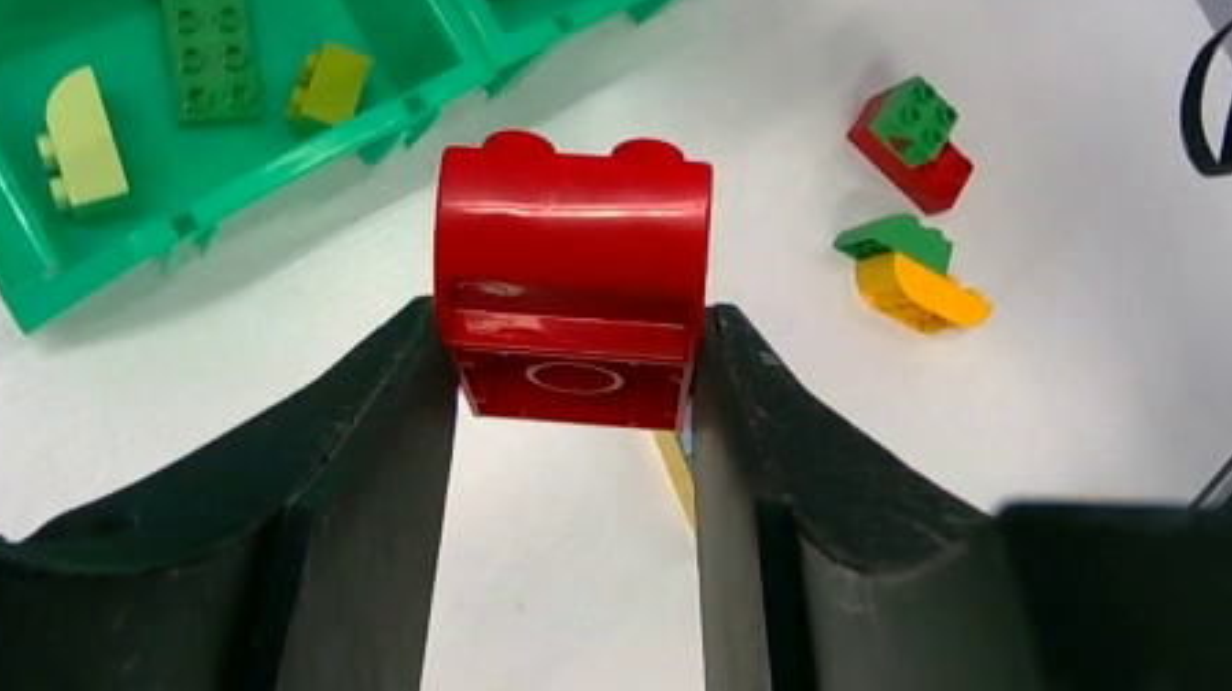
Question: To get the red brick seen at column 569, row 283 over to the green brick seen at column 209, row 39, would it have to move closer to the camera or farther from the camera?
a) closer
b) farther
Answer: b

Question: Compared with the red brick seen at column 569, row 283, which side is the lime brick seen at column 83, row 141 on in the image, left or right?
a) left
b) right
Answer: a

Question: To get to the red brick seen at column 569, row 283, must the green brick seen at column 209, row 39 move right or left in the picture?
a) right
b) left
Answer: a

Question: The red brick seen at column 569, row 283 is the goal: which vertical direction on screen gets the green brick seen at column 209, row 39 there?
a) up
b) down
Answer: b

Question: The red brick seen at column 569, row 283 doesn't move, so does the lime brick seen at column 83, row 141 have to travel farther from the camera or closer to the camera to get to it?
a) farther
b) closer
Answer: b

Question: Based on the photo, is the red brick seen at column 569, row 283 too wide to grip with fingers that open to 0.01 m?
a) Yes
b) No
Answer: a

